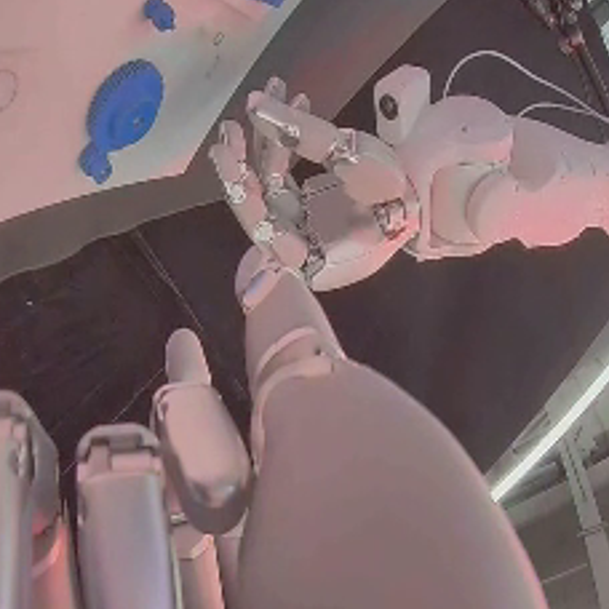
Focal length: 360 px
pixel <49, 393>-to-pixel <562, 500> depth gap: 150.6 centimeters
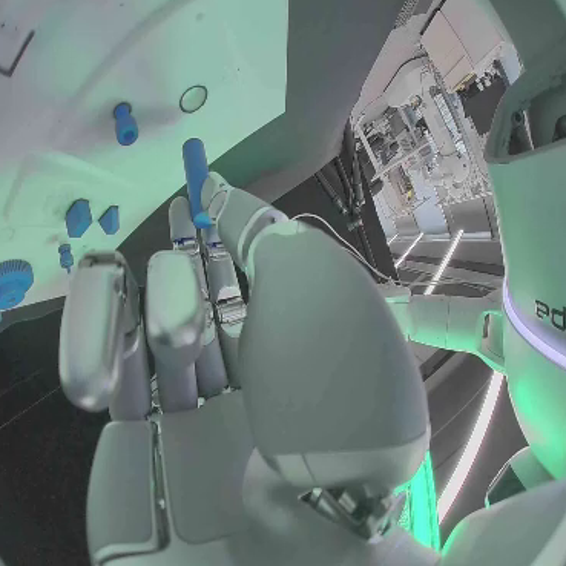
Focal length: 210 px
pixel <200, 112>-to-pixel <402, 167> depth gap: 286.4 centimeters
